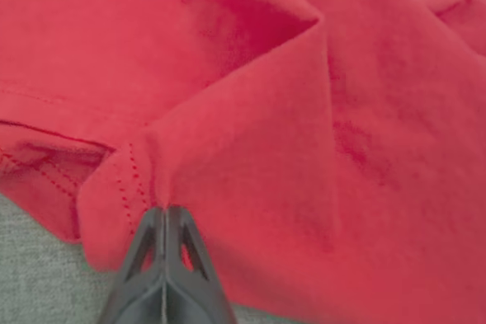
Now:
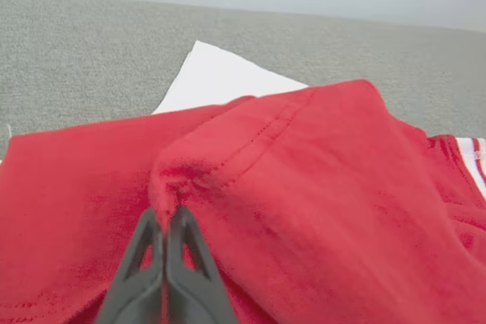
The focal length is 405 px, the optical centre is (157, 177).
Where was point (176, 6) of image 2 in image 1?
out of view
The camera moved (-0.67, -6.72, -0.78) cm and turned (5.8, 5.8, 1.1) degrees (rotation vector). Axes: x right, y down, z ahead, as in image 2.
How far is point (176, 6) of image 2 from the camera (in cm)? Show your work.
In image 1: out of view, so can't triangulate
Depth ≈ 33.0 cm
